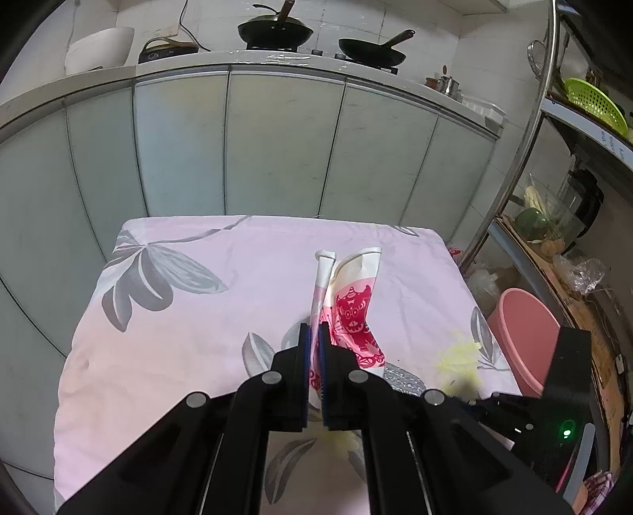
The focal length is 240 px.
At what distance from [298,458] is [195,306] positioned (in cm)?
17.6

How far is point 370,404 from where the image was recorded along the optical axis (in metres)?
0.064

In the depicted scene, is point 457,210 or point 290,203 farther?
point 457,210

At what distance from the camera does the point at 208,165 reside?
81.1 centimetres

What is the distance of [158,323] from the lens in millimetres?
204

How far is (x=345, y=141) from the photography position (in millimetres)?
815

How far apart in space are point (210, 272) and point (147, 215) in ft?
3.094

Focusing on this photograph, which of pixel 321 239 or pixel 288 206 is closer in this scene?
pixel 321 239

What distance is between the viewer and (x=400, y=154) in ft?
2.831

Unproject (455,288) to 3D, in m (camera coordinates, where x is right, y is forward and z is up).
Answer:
(0.207, 0.313, -0.028)

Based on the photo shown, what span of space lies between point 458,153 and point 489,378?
1.004 metres

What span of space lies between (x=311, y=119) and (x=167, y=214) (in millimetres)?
723

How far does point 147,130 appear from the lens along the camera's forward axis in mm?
648

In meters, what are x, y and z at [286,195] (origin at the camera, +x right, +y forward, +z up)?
(-0.114, 0.954, 0.299)

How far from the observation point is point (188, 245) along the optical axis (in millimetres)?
282

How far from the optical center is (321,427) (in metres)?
0.171

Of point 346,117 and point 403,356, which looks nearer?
point 403,356

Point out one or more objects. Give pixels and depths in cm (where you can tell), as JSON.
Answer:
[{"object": "pink plastic basin", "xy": [522, 329]}, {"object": "crumpled red-and-white paper packet", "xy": [351, 312], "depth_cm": 12.3}, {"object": "pink floral cloth", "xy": [190, 337], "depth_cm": 20.5}]
